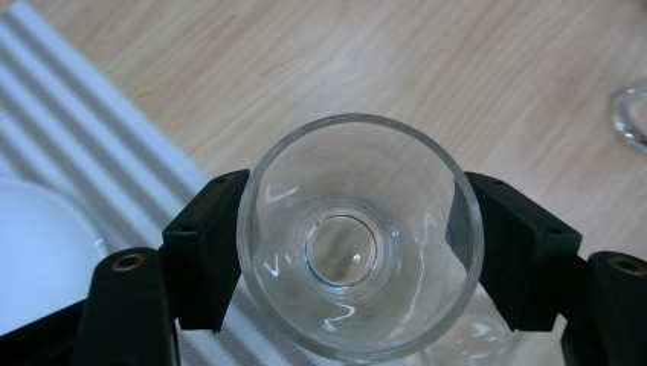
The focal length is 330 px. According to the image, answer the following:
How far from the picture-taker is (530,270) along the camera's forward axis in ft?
0.24

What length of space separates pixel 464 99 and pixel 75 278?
302mm

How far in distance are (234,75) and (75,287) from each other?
0.611 feet

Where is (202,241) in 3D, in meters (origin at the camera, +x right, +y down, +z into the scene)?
(-0.026, 0.012, 0.071)

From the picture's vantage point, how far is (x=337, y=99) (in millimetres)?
254

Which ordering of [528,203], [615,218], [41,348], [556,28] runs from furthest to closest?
[556,28] > [615,218] > [528,203] > [41,348]

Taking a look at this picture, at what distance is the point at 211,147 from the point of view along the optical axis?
24.7cm

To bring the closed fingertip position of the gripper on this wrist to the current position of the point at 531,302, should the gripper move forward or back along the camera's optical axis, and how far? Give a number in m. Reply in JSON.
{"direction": "back", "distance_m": 0.039}

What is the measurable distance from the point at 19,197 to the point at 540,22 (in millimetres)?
414

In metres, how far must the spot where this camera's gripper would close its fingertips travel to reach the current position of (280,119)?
0.15

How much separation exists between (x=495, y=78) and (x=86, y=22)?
0.34 metres

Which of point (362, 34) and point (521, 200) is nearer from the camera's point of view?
point (521, 200)

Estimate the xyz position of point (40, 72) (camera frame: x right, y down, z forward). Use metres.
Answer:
(-0.232, -0.091, 0.269)

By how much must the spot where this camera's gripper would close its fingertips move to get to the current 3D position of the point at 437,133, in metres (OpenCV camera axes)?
(0.074, -0.044, 0.131)

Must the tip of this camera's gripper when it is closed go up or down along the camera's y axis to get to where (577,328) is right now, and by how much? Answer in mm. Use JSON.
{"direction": "down", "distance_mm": 22}

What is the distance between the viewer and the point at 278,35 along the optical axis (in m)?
0.27

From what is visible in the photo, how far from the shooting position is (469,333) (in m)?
0.21

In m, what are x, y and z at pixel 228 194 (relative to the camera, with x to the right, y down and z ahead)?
(-0.025, 0.003, 0.088)

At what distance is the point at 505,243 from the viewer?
8.0cm

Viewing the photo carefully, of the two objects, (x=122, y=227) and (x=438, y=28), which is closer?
(x=122, y=227)

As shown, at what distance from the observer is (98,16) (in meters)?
0.28

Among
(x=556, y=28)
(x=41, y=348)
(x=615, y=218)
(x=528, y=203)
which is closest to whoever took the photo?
(x=41, y=348)

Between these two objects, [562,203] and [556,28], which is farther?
[556,28]

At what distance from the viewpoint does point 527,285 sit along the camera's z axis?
7.3cm

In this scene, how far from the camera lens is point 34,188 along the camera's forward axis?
22.3cm

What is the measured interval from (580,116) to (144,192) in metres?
0.33

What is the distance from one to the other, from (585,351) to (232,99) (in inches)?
9.77
